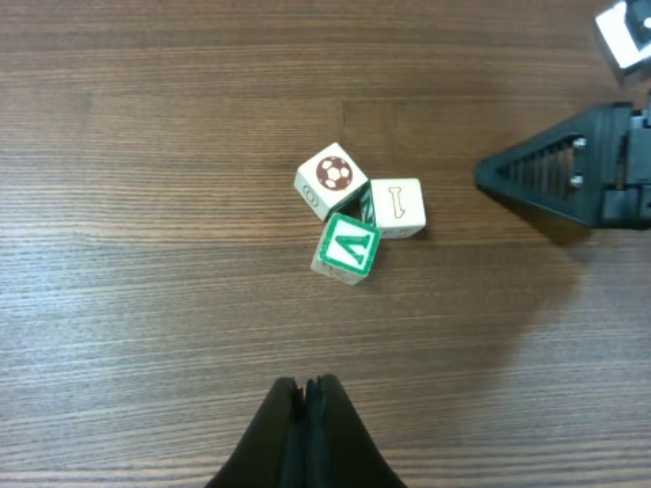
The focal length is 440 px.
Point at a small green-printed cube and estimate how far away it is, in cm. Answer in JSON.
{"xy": [345, 252], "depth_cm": 24.4}
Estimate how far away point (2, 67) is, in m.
0.277
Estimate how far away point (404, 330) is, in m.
0.268
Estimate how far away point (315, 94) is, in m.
0.300
